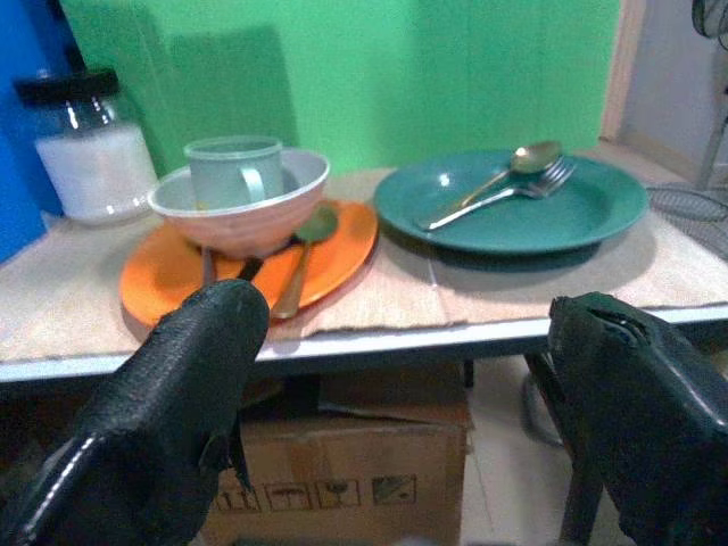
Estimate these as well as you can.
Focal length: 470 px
the surface at (585, 165) distance from lens (inches)	18
measured depth of the surface at (51, 269) (inches)	17
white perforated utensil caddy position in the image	no white perforated utensil caddy in view
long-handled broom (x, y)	no long-handled broom in this image
table position in the image	(375, 303)
